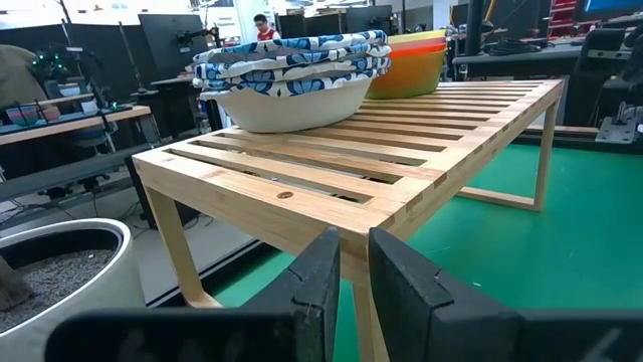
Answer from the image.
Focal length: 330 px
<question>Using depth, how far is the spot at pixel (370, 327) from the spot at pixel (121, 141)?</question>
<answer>325.9 centimeters</answer>
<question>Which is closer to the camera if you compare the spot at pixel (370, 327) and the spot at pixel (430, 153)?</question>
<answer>the spot at pixel (370, 327)</answer>
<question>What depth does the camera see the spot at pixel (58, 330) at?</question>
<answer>3.5 centimeters</answer>
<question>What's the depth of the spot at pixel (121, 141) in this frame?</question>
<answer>282.3 centimeters</answer>
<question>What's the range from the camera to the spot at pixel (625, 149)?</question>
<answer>56.8 centimeters</answer>
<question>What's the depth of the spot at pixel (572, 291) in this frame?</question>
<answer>30.0 centimeters</answer>
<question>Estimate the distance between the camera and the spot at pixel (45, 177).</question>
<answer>220.4 centimeters</answer>
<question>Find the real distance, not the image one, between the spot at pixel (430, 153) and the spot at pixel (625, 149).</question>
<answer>59.7 centimeters</answer>
